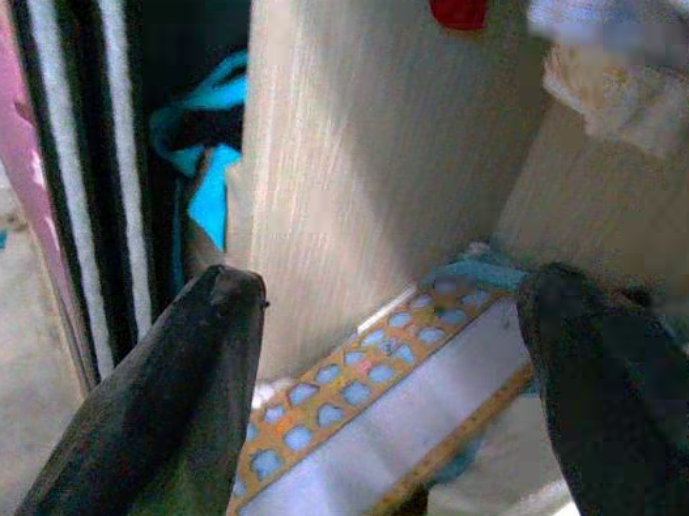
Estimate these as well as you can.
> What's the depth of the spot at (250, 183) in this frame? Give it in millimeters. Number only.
445
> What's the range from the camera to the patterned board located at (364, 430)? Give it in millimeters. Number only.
513
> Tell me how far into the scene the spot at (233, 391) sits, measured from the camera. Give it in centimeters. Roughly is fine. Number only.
8
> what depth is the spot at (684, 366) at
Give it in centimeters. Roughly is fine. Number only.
6
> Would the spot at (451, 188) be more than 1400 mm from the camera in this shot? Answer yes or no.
No.
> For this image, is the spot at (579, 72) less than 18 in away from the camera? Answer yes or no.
Yes.
